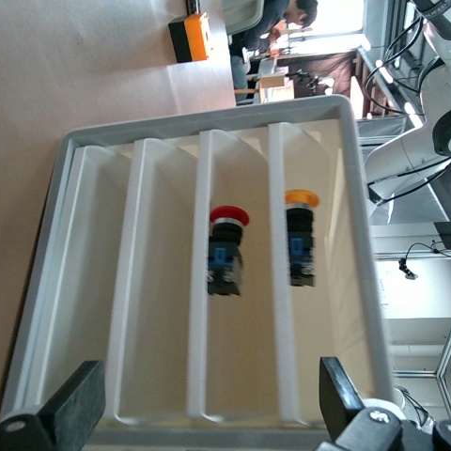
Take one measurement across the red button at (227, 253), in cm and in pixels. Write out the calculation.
Physical size ≈ 8.2 cm
Endpoints: (225, 295), (230, 205)
Size in pixels = √((230 − 225)² + (295 − 205)²) = 90 px
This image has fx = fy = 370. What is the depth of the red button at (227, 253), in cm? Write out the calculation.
Distance = focal length × physical size ÷ size in pixels = 370 × 8.2 ÷ 90 = 33.7 cm
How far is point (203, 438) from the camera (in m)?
0.250
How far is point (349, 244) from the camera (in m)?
0.297
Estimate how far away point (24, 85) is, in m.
0.326
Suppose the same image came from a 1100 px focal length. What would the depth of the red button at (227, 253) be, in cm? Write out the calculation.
Distance = focal length × physical size ÷ size in pixels = 1100 × 8.2 ÷ 90 = 100.2 cm
